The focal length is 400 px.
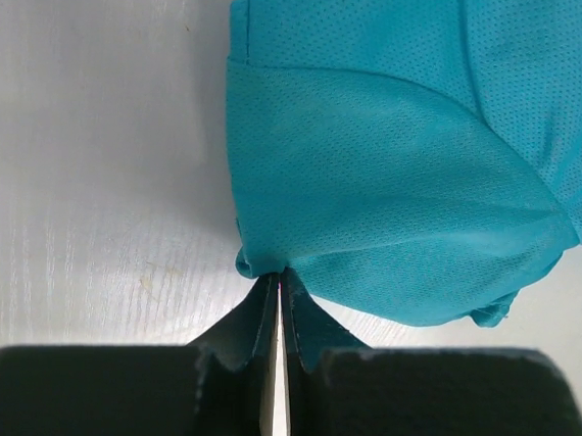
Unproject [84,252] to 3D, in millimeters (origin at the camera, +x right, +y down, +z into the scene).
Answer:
(-70, 12, 134)

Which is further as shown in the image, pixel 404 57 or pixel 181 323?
pixel 181 323

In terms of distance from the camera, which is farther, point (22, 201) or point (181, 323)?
point (181, 323)

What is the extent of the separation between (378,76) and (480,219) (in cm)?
6.2

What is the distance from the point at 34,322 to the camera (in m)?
0.143

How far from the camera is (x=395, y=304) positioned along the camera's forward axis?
16.9 cm

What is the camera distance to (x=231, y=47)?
110mm

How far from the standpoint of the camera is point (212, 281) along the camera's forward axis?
0.506 ft

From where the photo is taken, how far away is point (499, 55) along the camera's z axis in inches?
4.87

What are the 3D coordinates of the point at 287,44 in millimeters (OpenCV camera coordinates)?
(-1, -47, 111)

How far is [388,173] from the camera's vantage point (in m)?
0.135

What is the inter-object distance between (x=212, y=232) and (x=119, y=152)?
0.135 ft

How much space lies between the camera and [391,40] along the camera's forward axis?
0.383ft

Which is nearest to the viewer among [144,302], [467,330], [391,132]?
[391,132]

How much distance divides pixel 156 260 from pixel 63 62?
0.069 metres

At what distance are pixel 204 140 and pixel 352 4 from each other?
0.186ft

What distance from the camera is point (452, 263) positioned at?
6.32 inches

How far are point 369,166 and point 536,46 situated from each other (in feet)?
0.198

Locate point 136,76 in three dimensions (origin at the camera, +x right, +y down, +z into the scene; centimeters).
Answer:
(-4.3, -3.9, 11.1)

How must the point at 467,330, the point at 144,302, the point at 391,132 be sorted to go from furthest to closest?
the point at 467,330 > the point at 144,302 > the point at 391,132

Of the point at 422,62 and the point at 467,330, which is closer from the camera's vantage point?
the point at 422,62

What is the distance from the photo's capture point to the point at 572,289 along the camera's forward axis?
0.727 feet
